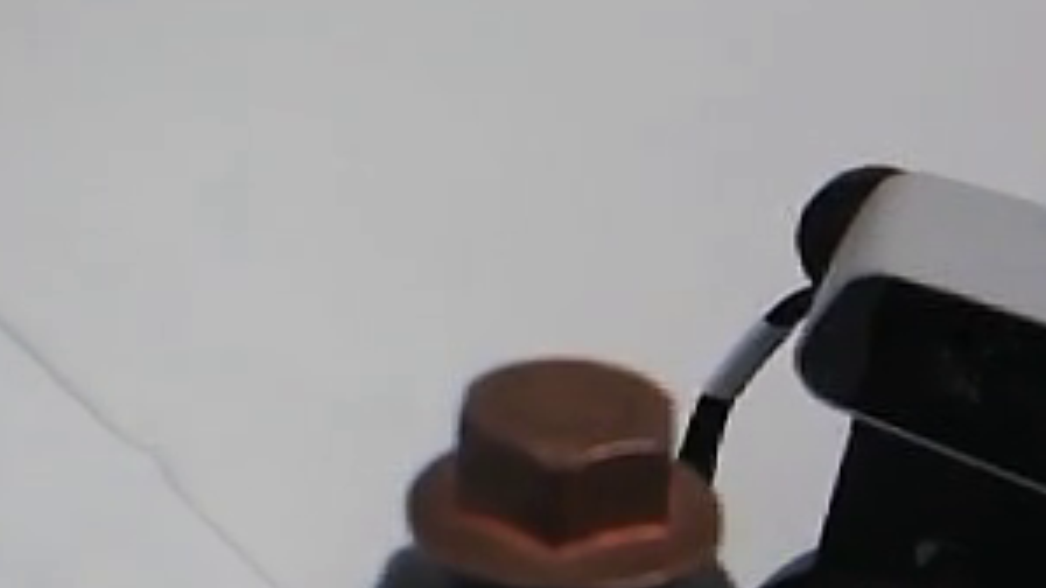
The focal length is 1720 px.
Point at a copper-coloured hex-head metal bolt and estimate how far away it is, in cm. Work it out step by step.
Location: (564, 491)
Opposite edges: (421, 477), (697, 477)
Apparent size = 697 − 421 = 276 px
Physical size ≈ 1.7 cm
Distance from the camera = focal length × physical size ÷ apparent size = 1720 × 1.7 ÷ 276 = 10.6 cm
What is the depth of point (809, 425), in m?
0.70
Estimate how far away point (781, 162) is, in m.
0.68
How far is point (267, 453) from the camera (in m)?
0.77
